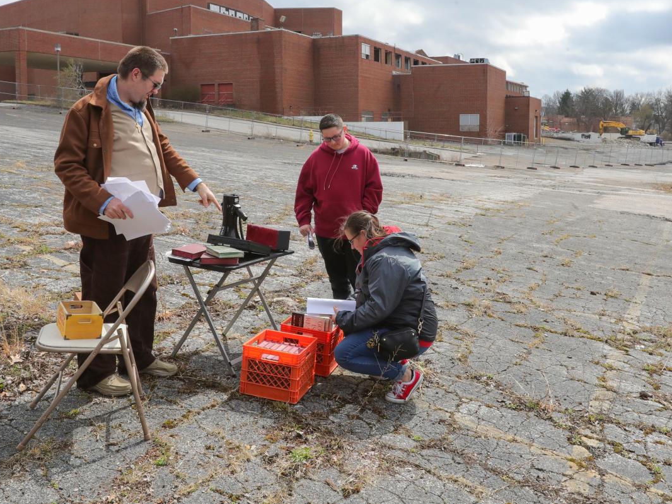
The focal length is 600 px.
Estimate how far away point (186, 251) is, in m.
4.152
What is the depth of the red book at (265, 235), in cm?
443.8
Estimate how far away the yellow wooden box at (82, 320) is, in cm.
329.5
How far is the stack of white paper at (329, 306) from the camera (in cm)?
439.5
